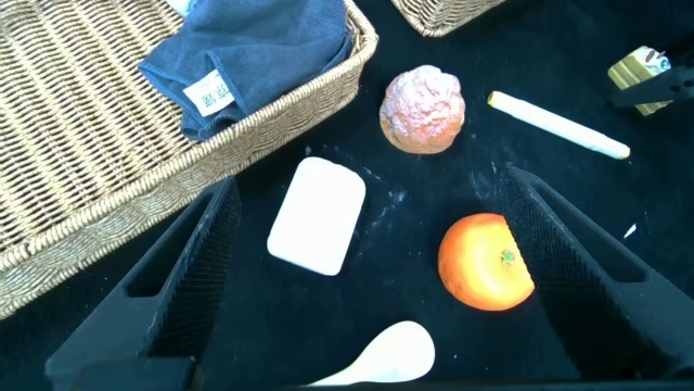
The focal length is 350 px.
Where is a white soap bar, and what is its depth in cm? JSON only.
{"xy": [315, 224], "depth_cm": 26.9}
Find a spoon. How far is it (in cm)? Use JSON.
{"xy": [396, 358], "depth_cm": 26.2}
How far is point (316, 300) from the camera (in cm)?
27.2
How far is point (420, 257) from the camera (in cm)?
29.7
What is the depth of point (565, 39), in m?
0.402
